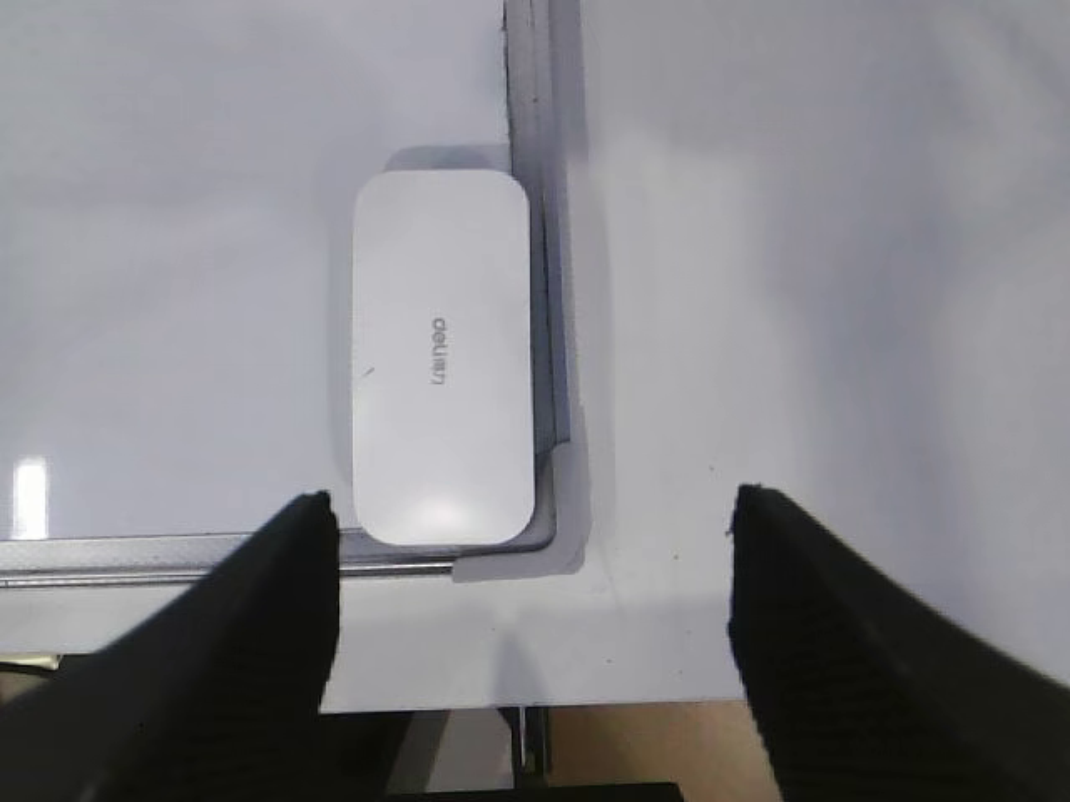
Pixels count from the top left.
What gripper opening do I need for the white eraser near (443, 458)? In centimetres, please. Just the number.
5.9
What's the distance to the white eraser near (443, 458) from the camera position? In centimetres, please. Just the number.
27.3
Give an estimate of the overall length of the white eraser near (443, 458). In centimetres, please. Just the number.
12.8
